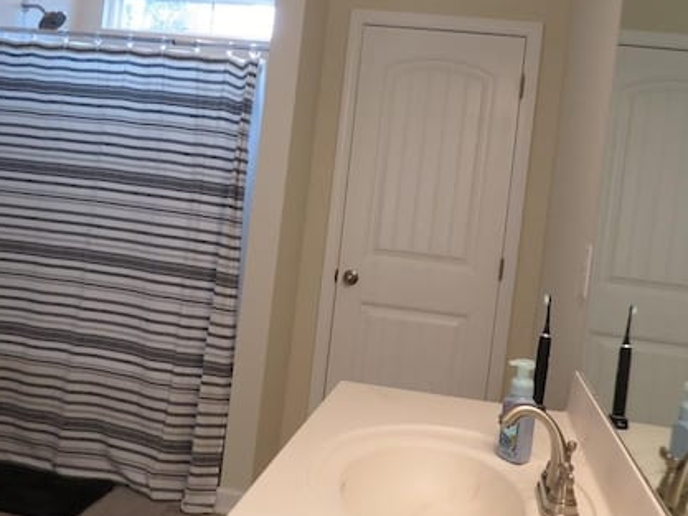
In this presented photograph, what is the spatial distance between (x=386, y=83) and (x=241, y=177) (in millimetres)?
765

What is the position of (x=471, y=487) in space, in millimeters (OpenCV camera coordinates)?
(244, 436, 1163)

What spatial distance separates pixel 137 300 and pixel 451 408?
1.57 m

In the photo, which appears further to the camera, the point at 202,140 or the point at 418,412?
the point at 202,140

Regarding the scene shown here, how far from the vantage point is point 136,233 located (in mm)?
2515

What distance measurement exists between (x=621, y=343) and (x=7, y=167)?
2515 millimetres

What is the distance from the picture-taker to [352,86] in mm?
2607

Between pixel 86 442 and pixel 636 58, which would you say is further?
pixel 86 442

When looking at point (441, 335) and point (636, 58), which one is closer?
point (636, 58)

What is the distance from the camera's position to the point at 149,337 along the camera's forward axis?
99.4 inches

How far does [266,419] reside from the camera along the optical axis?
8.31ft

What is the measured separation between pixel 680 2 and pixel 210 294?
1933mm

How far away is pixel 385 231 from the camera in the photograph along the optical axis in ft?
8.71

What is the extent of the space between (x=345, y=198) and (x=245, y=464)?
1.17 m

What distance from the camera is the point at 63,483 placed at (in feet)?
8.60

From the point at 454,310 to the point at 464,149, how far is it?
711 mm

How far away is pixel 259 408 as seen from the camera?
2.44 metres

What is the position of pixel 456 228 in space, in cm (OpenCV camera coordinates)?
(49, -13, 261)

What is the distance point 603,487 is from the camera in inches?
41.2

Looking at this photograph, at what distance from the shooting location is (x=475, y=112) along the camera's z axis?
2553mm

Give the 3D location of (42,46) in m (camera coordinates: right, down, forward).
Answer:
(-1.27, -0.90, 2.56)
